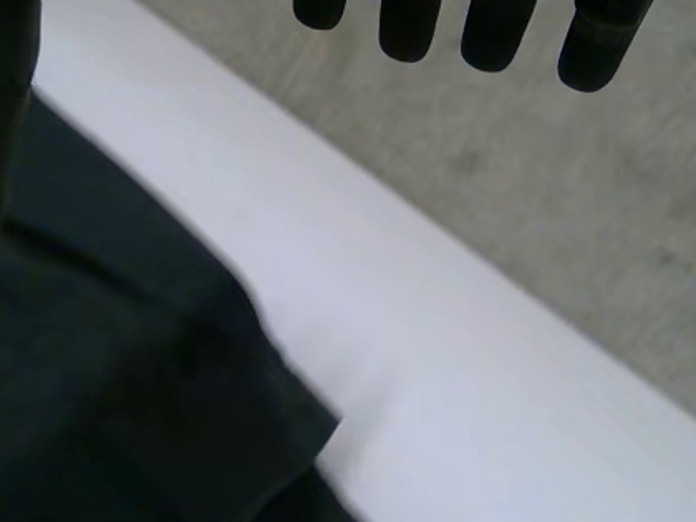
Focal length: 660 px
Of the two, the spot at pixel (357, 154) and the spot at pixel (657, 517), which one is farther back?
The spot at pixel (357, 154).
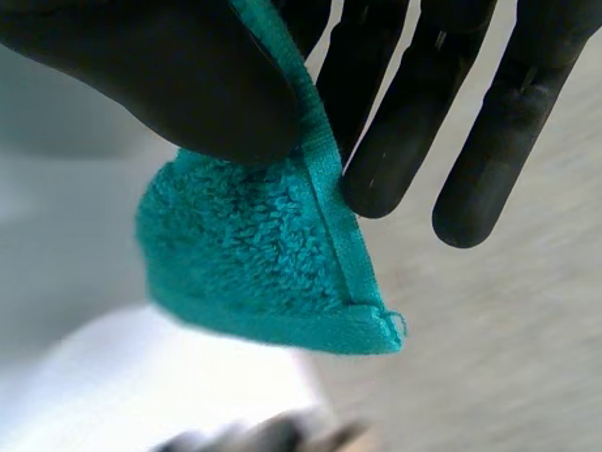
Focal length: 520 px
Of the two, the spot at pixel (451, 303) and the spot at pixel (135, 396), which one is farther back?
The spot at pixel (451, 303).
